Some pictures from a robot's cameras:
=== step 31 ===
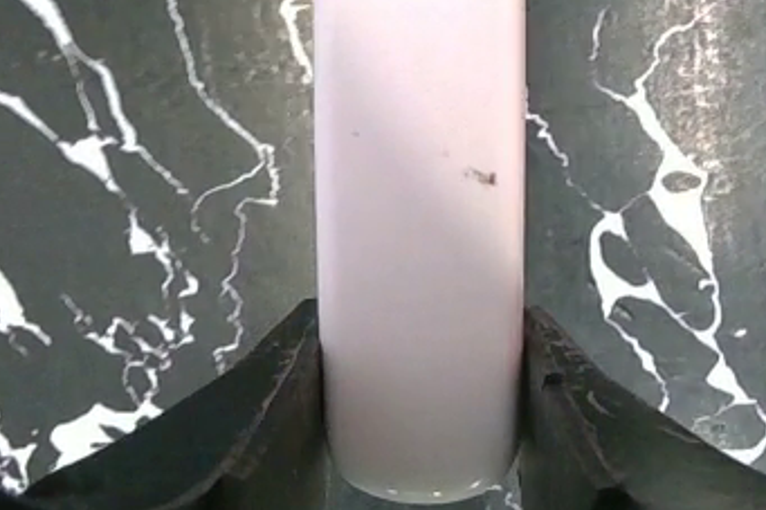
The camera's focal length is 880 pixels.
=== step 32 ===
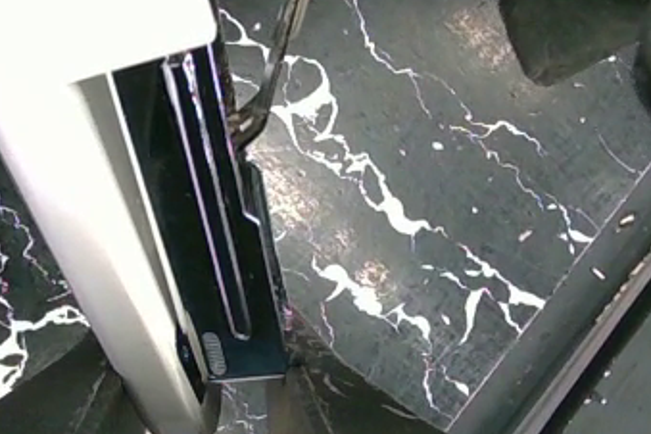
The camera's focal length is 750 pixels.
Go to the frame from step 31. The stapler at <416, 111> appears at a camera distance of 11 cm.
